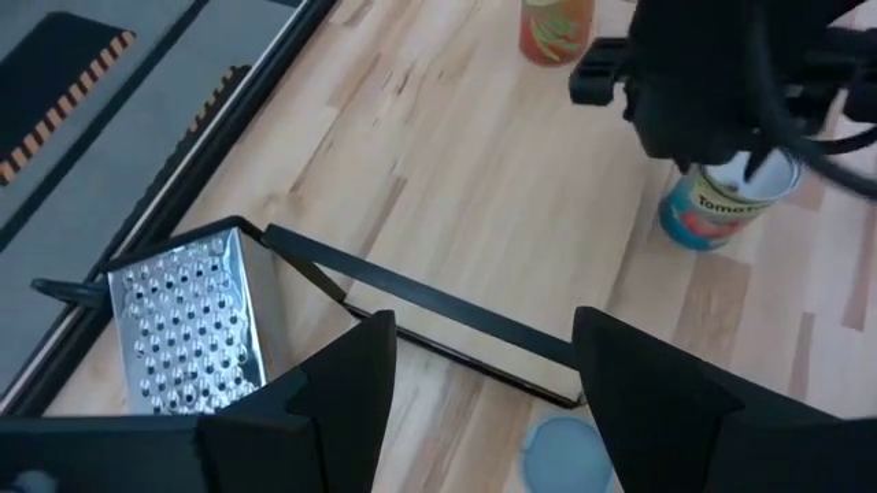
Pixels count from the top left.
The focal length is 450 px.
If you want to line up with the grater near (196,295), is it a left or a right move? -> Relative to my fingers, the grater near (196,295) is on my left.
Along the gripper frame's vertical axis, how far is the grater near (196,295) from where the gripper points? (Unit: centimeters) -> The TCP, moving up or down in the gripper's frame to center on the grater near (196,295), needs to go 10cm down.
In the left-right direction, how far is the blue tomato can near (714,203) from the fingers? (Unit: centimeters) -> The side offset from the fingertips to the blue tomato can near (714,203) works out to 19cm right.
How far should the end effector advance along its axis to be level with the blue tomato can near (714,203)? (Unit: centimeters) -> Moving straight along its axis, the tool tip reaches the level of the blue tomato can near (714,203) after 23cm.
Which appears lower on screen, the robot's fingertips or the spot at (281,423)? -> In the 2D image, the spot at (281,423) appears lower than the robot's fingertips.
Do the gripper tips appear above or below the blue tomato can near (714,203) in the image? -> The gripper tips appear below the blue tomato can near (714,203) in the image.
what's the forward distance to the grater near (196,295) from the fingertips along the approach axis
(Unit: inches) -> Ignoring sideways offset, the grater near (196,295) is ahead of the fingertips along the gripper's axis by 9in.
